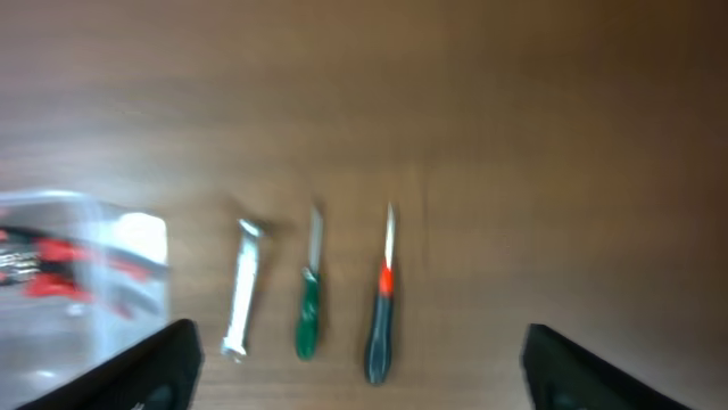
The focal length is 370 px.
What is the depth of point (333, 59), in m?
0.335
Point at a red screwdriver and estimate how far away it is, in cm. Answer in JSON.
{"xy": [378, 360], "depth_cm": 29.7}
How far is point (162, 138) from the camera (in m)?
0.337
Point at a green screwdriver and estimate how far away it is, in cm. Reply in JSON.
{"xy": [307, 331], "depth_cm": 30.1}
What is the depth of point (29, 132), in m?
0.342
